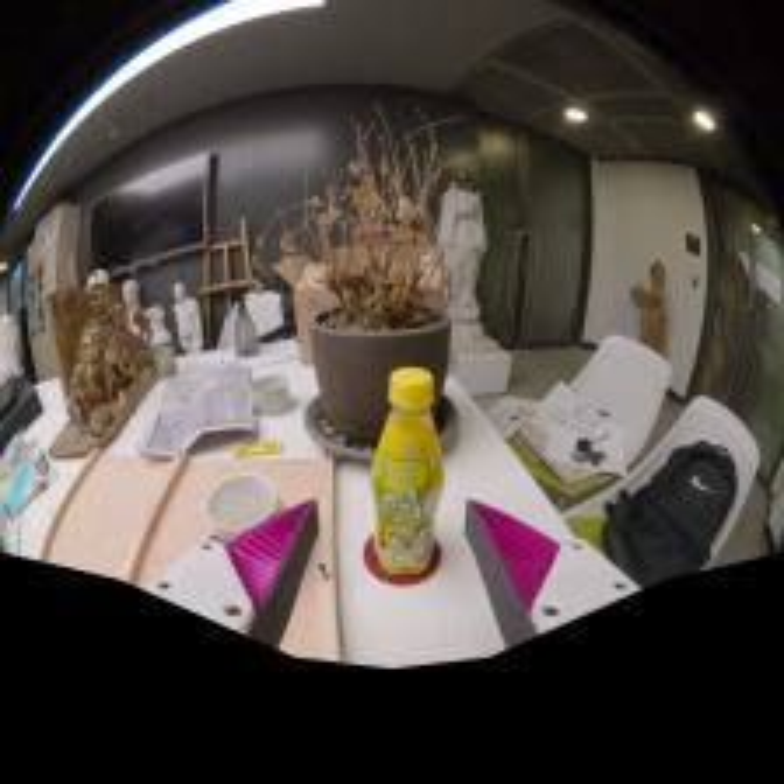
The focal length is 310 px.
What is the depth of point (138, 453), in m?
0.433
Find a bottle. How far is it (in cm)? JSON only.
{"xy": [407, 474], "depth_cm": 22.5}
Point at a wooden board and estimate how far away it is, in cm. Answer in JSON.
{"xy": [152, 516], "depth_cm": 30.3}
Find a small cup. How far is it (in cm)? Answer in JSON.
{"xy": [239, 505], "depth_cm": 30.4}
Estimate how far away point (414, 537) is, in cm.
25.7
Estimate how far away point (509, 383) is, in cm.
247.8
